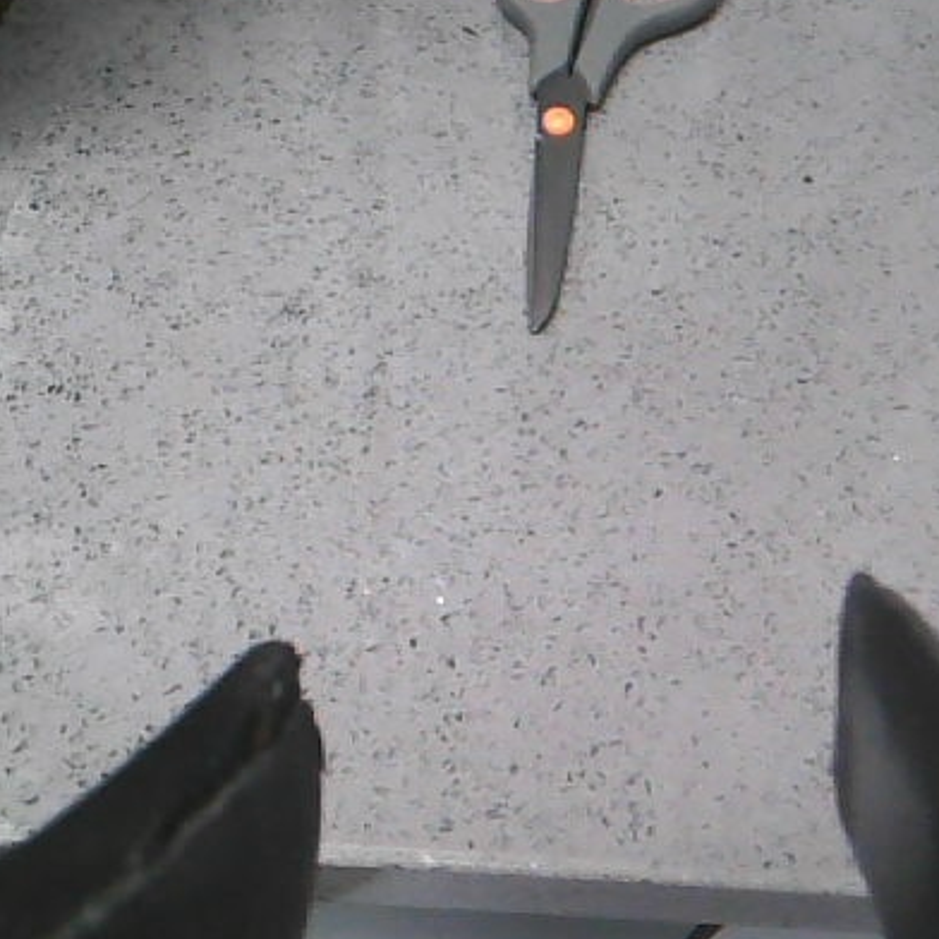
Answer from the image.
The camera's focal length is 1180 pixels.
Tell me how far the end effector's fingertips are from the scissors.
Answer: 32.4 cm
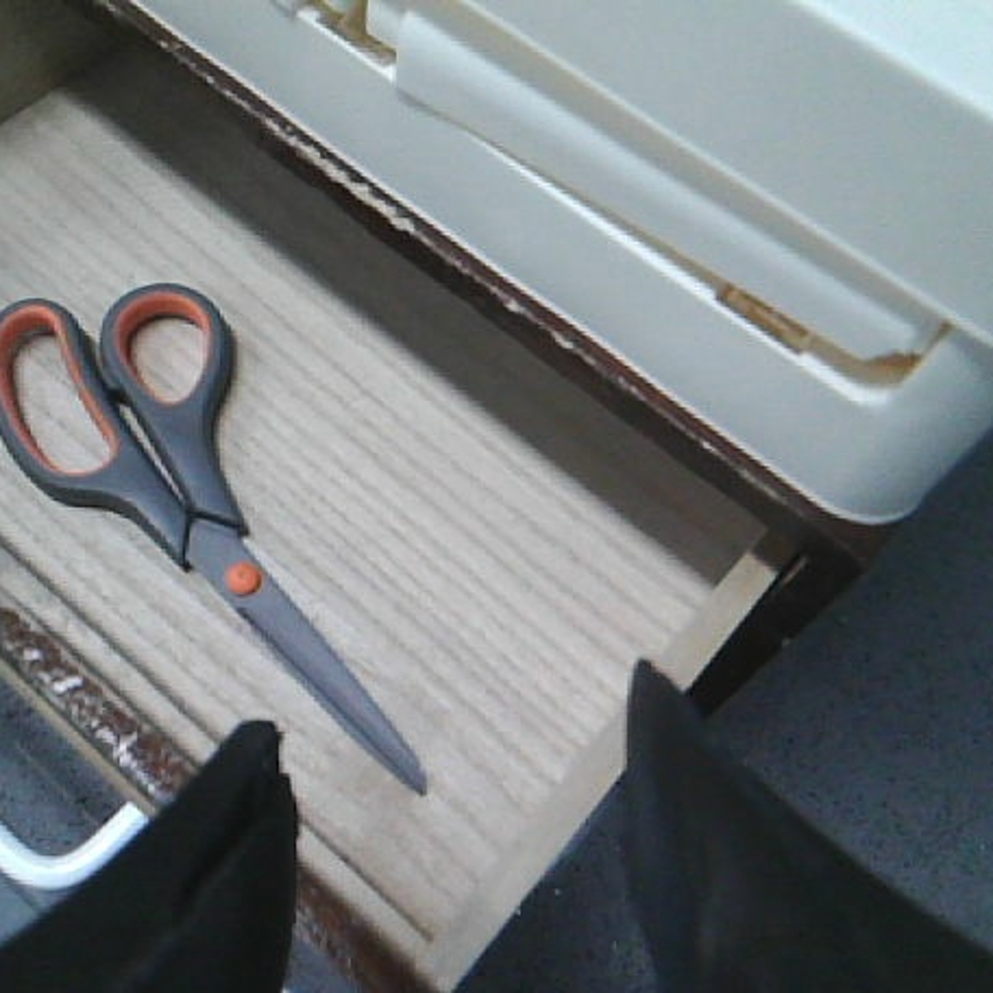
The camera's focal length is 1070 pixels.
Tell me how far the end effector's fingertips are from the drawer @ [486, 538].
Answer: 21.2 cm
